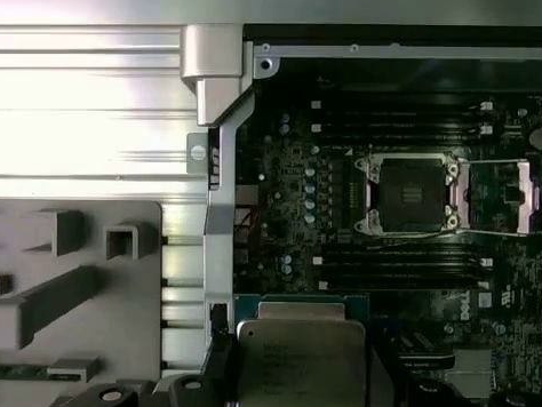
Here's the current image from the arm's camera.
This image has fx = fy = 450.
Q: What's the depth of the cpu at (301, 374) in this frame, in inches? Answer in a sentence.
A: The cpu at (301, 374) has a depth from the camera of 5.7 in.
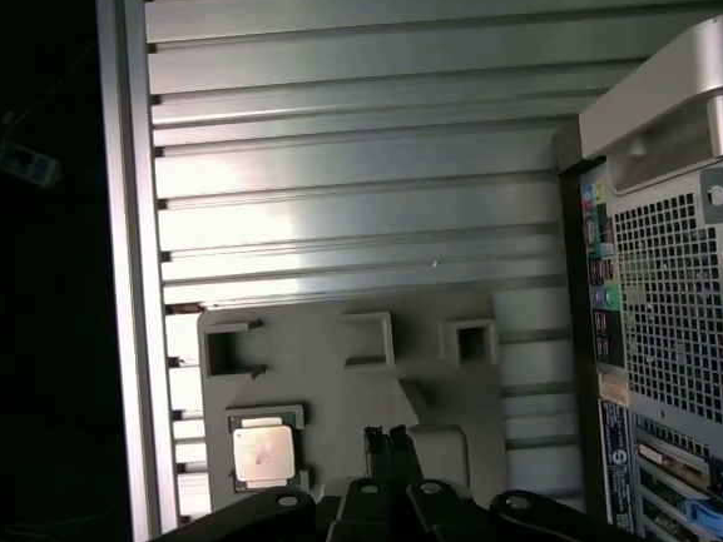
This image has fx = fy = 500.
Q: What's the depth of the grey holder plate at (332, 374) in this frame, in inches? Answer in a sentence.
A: The grey holder plate at (332, 374) has a depth from the camera of 14.2 in.
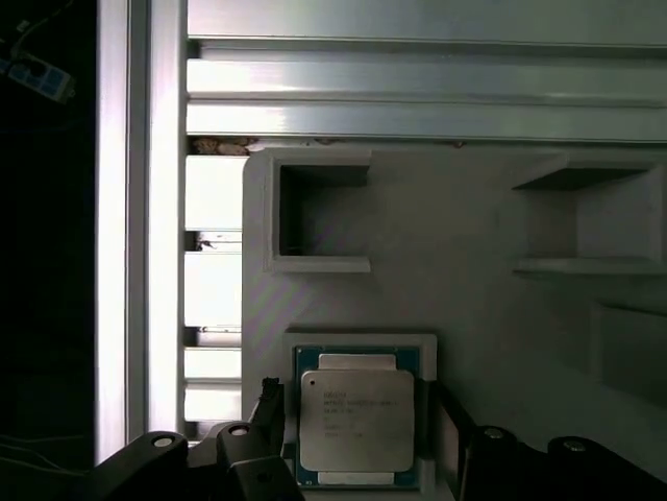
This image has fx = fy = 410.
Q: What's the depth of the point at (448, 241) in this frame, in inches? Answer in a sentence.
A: The point at (448, 241) has a depth from the camera of 6.5 in.
